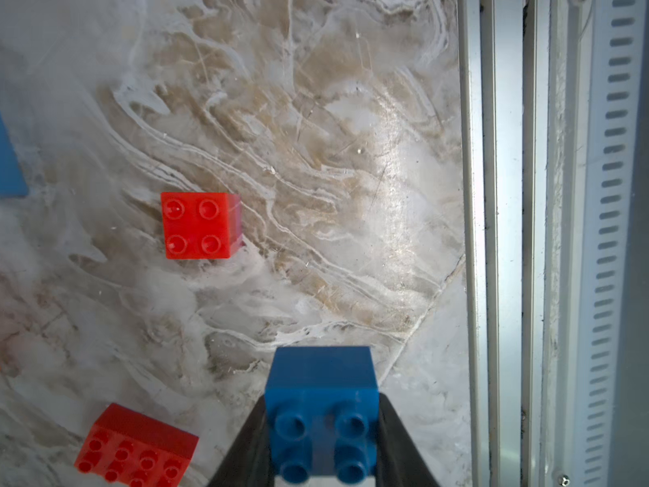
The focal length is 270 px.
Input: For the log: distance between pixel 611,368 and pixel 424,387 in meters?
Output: 0.167m
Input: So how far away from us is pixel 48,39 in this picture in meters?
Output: 0.153m
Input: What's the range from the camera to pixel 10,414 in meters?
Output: 0.178m
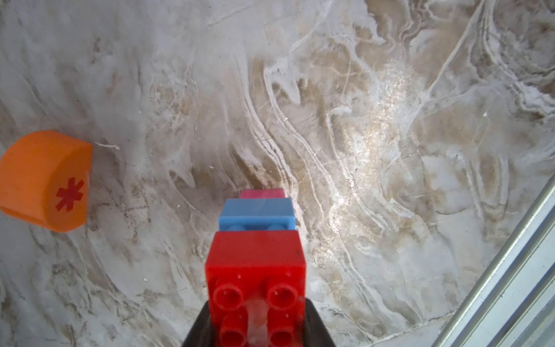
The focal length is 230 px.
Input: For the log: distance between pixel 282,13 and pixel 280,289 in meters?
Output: 0.142m
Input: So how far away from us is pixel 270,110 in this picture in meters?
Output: 0.155m
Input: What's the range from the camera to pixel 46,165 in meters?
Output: 0.130m
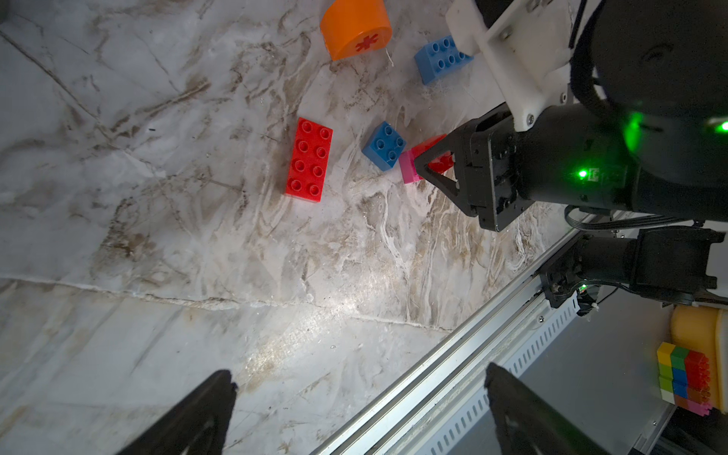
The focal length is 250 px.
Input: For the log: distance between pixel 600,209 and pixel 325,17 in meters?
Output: 0.257m
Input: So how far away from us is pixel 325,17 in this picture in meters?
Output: 0.233m
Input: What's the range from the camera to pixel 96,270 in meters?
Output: 0.187m
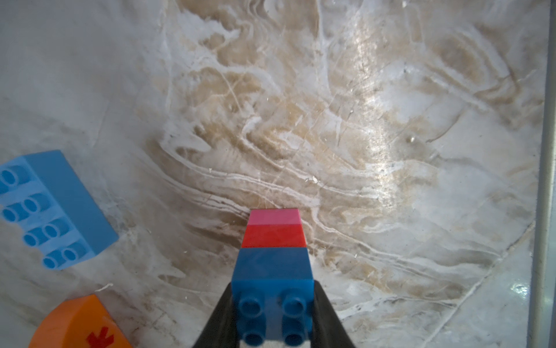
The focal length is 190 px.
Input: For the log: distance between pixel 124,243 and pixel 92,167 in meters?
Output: 0.053m
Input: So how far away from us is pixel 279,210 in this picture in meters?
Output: 0.124m
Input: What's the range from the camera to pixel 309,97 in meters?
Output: 0.107m
